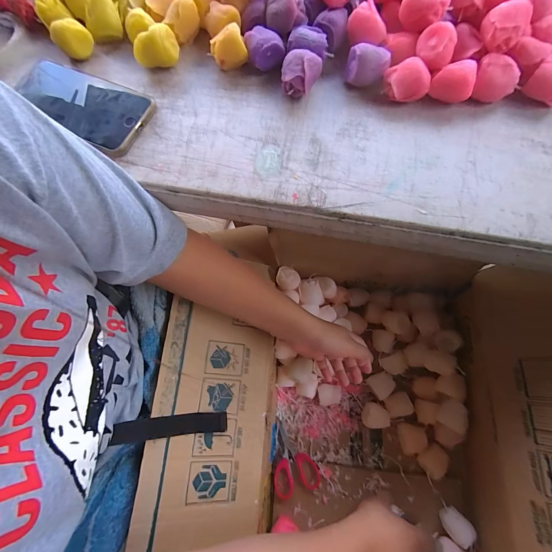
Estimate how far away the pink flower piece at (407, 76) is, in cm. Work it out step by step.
Opposite edges: (383, 78), (431, 78)
Physical size ~ 5.0 cm
Apparent size = 431 - 383 = 48 px
Focal length ~ 300 px
Depth = focal length * physical size / apparent size = 300 * 5.0 / 48 = 31.2 cm
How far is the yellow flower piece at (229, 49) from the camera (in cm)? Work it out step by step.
Opposite edges: (224, 27), (237, 68)
Physical size ~ 4.8 cm
Apparent size = sqrt((237 - 224)**2 + (68 - 27)**2) = 43 px
Depth = focal length * physical size / apparent size = 300 * 4.8 / 43 = 33.5 cm
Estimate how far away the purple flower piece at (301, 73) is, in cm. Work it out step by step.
Opposite edges: (299, 48), (299, 98)
Physical size ~ 5.3 cm
Apparent size = 98 - 48 = 50 px
Depth = focal length * physical size / apparent size = 300 * 5.3 / 50 = 31.8 cm
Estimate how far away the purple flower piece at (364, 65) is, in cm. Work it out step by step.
Opposite edges: (346, 64), (390, 64)
Physical size ~ 4.7 cm
Apparent size = 390 - 346 = 44 px
Depth = focal length * physical size / apparent size = 300 * 4.7 / 44 = 32.0 cm
